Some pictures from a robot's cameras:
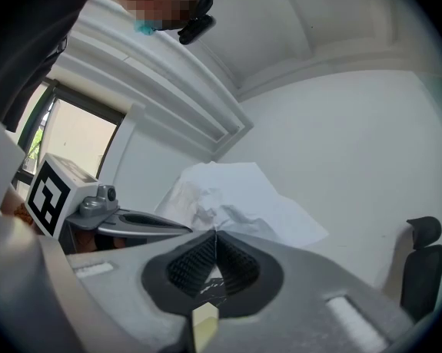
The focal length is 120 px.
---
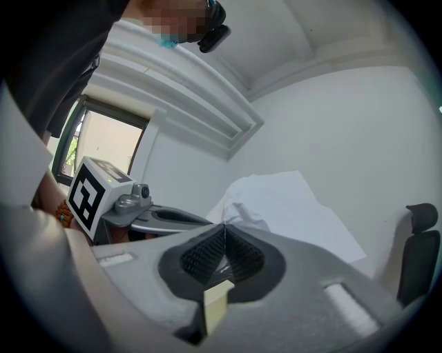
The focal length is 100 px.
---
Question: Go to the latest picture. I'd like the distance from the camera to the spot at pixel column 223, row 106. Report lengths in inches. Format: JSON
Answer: {"result_in": 39.8}

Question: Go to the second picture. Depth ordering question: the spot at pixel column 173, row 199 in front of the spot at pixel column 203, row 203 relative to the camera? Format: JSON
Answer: {"result": true}

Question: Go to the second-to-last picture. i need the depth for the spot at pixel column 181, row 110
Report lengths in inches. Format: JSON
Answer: {"result_in": 43.4}

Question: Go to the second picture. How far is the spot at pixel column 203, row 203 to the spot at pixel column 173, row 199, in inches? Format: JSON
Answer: {"result_in": 12.9}

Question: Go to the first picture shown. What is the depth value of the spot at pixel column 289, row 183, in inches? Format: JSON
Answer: {"result_in": 30.4}

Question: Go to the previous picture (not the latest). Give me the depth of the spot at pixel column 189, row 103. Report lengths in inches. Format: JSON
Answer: {"result_in": 40.7}

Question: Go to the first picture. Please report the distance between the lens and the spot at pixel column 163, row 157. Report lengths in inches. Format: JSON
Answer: {"result_in": 39.4}

